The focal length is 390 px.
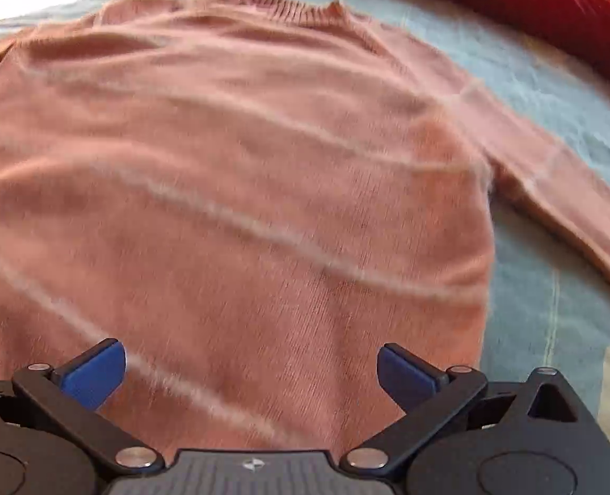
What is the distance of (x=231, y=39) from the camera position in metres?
0.313

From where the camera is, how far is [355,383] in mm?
167

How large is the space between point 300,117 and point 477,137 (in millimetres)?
128

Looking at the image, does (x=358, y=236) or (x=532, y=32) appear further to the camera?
(x=532, y=32)

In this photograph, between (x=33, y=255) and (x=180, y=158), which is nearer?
(x=33, y=255)

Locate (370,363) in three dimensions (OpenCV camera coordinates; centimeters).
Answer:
(3.1, 5.2, 17.3)

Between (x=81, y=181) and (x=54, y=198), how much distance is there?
2.0 centimetres

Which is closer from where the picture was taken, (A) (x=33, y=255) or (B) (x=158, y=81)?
(A) (x=33, y=255)

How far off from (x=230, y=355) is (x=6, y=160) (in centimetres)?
21.4

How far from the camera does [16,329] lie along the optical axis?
0.153 m

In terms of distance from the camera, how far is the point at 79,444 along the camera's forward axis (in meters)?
0.055

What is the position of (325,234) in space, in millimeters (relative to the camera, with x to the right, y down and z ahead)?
(10, -7, 204)

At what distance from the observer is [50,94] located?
0.839ft

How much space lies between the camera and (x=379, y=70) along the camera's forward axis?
294 millimetres

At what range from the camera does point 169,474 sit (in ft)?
0.163

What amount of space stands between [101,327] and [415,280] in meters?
0.156

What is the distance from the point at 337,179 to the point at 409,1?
1.343ft

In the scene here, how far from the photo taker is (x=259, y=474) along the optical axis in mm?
52

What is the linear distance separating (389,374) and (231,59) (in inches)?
10.49

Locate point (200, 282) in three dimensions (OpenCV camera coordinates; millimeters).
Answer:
(-49, 17, 181)

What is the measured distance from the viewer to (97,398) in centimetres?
9.7

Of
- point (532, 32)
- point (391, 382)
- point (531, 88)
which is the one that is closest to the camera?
point (391, 382)

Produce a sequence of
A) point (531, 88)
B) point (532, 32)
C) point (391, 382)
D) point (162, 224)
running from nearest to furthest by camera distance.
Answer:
point (391, 382) < point (162, 224) < point (531, 88) < point (532, 32)
